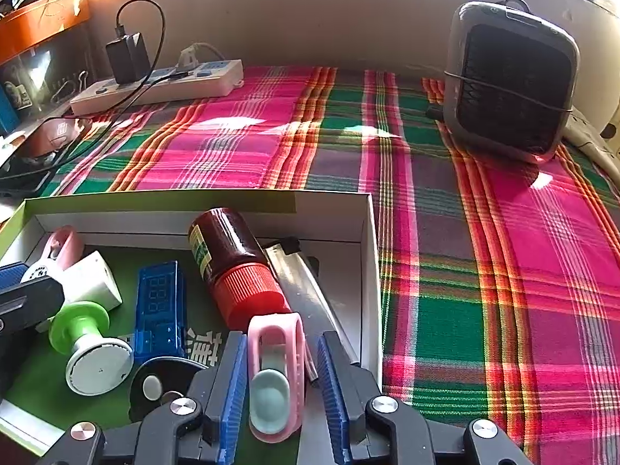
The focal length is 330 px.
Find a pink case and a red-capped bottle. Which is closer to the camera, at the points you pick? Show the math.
Pink case: at (276, 329), depth ≈ 11.6 cm
Red-capped bottle: at (241, 282), depth ≈ 13.6 cm
Depths: 11.6 < 13.6
Closer to the camera: pink case
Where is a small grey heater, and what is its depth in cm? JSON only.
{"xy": [512, 64], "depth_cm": 18.0}
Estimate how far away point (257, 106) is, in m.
0.321
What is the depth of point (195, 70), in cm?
36.7
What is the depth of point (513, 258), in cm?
16.9
